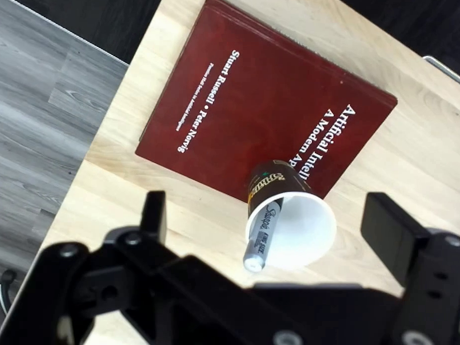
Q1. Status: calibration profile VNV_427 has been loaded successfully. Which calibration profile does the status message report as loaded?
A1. The status message reports that calibration profile VNV_427 has been loaded.

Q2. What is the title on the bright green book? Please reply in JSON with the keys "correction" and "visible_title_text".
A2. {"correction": "The book is dark red, not bright green.", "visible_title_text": "Artificial Intelligence, A Modern Approach (partly hidden)"}

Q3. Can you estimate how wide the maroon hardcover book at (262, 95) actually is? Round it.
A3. 0.24 meters

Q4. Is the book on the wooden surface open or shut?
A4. The book is shut.

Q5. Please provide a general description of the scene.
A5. A hardcover volume rests on a light wooden surface, with a cup holding a marker beside it. Black gripper parts extend into the lower portion of the view. A grey wood-patterned floor and dark areas are visible beyond the surface.

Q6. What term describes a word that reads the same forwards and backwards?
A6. A palindrome

